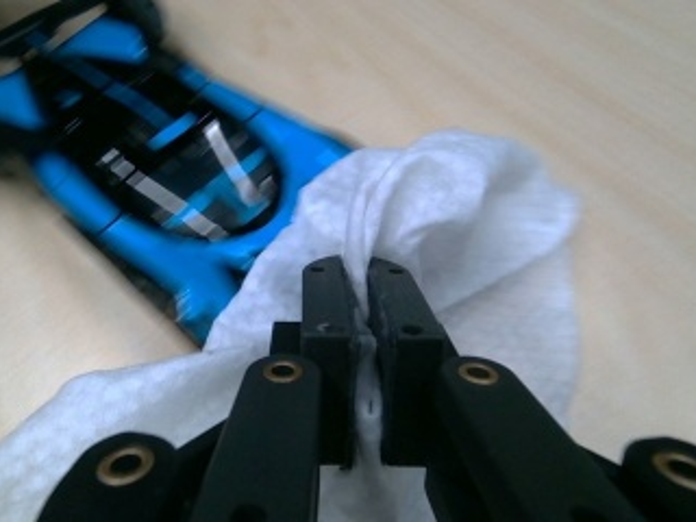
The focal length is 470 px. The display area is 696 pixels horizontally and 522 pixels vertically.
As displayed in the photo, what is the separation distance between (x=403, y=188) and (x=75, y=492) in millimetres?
85

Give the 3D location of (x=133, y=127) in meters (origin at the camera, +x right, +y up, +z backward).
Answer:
(-0.063, 0.039, -0.133)

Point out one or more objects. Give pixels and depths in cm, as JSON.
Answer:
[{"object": "wipe", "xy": [451, 205], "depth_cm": 10.7}, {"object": "car", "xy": [159, 172], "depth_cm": 12.7}]

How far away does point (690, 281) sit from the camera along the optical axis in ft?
0.45

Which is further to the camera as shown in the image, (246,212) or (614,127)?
(614,127)

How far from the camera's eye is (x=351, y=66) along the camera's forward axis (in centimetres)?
18.6

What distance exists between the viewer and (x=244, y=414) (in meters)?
0.06

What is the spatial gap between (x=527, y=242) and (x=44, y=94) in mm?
149

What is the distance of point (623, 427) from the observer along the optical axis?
4.54 inches

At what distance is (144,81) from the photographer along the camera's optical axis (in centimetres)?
14.1

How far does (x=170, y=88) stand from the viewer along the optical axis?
0.460 ft

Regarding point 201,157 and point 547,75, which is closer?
point 201,157

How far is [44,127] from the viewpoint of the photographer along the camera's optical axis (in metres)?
0.13

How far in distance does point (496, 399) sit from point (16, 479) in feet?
0.30

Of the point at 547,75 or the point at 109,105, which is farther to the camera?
the point at 547,75

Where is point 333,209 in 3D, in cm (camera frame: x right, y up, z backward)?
(-0.3, 1.2, -10.8)

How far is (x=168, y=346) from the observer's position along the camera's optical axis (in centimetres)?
12.2

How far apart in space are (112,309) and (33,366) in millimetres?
24
